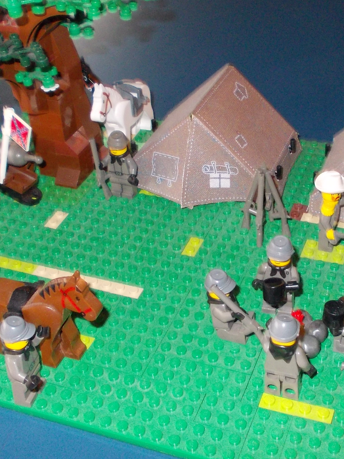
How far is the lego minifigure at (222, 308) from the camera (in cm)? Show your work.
Endpoints: (219, 268), (237, 342)
Physical size: about 3.7 cm
Size in pixels = sqrt((237 - 219)^2 + (342 - 268)^2) = 76 px
Focal length: about 700 px
Depth = focal length * physical size / size in pixels = 700 * 3.7 / 76 = 34.1 cm
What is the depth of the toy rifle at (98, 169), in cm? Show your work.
Endpoints: (89, 138), (108, 198)
Physical size: about 3.9 cm
Size in pixels = sqrt((108 - 89)^2 + (198 - 138)^2) = 63 px
Depth = focal length * physical size / size in pixels = 700 * 3.9 / 63 = 43.3 cm
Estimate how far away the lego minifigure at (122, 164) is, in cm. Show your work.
Endpoints: (118, 130), (120, 197)
Physical size: about 4.1 cm
Size in pixels = sqrt((120 - 118)^2 + (197 - 130)^2) = 67 px
Depth = focal length * physical size / size in pixels = 700 * 4.1 / 67 = 42.8 cm
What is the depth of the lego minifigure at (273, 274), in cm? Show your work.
Endpoints: (290, 240), (262, 311)
Physical size: about 3.7 cm
Size in pixels = sqrt((290 - 262)^2 + (311 - 240)^2) = 76 px
Depth = focal length * physical size / size in pixels = 700 * 3.7 / 76 = 34.1 cm
